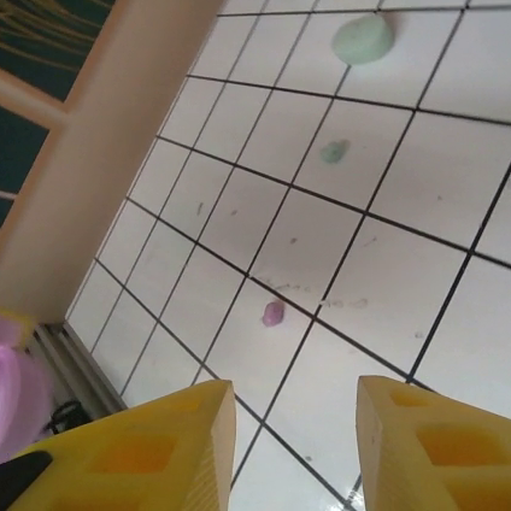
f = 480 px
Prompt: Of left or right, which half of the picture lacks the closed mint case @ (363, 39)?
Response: Left.

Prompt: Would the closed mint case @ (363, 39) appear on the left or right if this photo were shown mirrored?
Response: Left.

